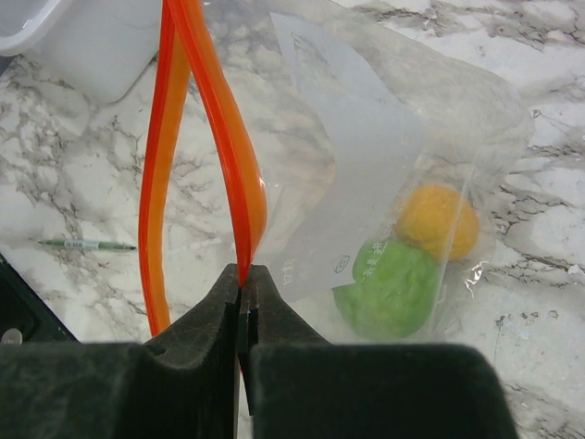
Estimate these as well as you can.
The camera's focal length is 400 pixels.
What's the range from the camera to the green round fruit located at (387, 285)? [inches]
approx. 11.9 in
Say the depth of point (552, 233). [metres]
approx. 0.322 m
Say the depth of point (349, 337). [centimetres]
approx. 32.8 cm
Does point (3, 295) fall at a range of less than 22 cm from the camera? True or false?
false
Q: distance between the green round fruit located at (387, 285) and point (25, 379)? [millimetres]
approx. 289 mm
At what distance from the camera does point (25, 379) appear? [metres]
approx. 0.030 m
